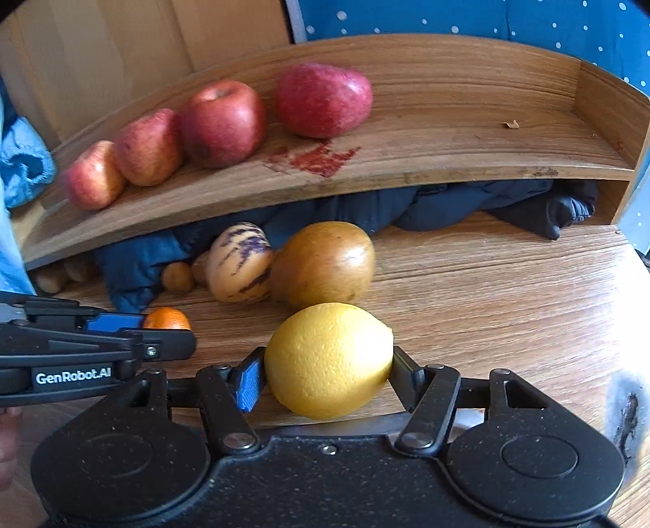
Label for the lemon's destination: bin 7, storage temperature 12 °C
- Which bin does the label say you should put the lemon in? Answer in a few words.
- Bin 7
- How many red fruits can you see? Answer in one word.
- Four
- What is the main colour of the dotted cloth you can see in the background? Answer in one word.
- Blue
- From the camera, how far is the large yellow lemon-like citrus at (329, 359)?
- ~11.1 cm
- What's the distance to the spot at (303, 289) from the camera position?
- ~16.9 cm
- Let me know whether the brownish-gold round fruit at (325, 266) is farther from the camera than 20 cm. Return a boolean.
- False
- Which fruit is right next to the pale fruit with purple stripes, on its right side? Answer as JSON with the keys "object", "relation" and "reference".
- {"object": "brownish-gold round fruit", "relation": "next to", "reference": "pale fruit with purple stripes"}
